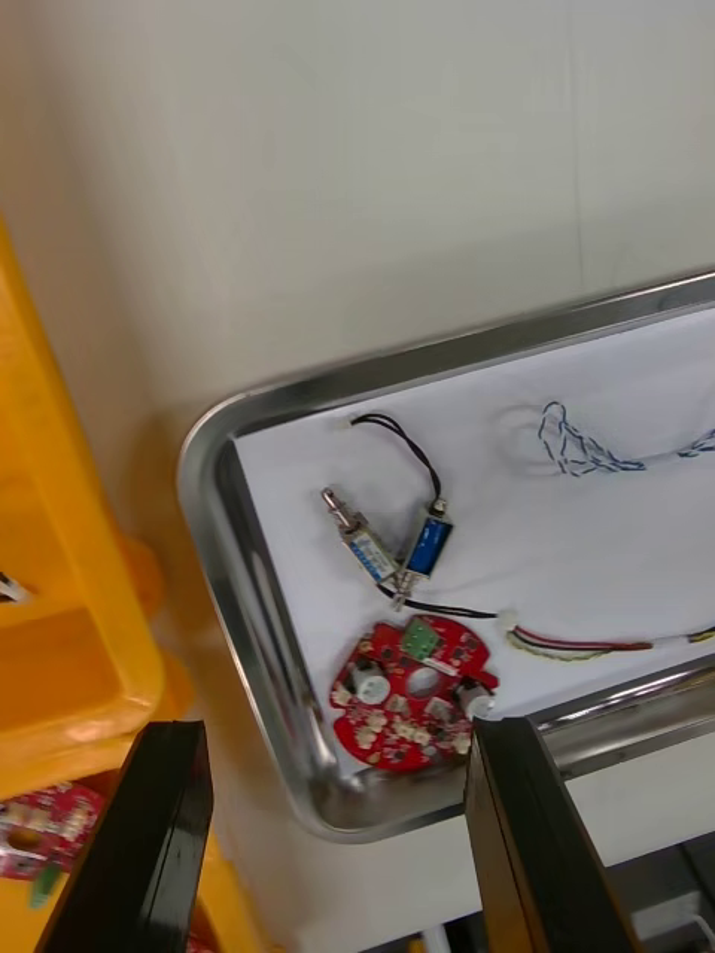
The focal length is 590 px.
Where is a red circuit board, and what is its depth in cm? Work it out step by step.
Position in the image: (420, 719)
Endpoints: (377, 767), (446, 618)
Size in the image = √((446 − 377)² + (767 − 618)²) = 164 px
Physical size ≈ 9.1 cm
Distance = focal length × physical size / size in the image = 590 × 9.1 / 164 = 32.7 cm
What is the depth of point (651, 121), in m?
0.24
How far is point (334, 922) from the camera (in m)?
0.38
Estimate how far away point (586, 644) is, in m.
0.33
